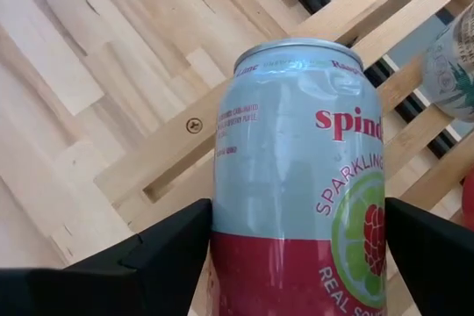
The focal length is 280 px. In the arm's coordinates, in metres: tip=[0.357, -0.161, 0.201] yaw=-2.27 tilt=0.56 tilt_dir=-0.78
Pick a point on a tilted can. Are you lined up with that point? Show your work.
Tilted can: pixel (302, 176)
Going straight down, the gripper lands at: (300, 207)
Gap right in the picture ≈ -0.003 m
Gap up in the picture ≈ 0.009 m
Picture right, in the arm's axes = (cos(yaw), sin(yaw)) = (cos(-2.27), sin(-2.27)) = (-0.644, -0.765)
Picture up, in the arm's axes = (-sin(yaw), cos(yaw)) = (0.765, -0.644)
Move = gap right × picture right + gap up × picture up = -0.003 × (-0.644, -0.765) + 0.009 × (0.765, -0.644) = (0.009, -0.004) m
Goal = tip + move = (0.357, -0.161) + (0.009, -0.004) = (0.366, -0.165) m
Distance to move = √(0.009² + (-0.004)²) = 0.010 m
Lined up (within 0.02 m)? 0.010 < 0.02, so yes
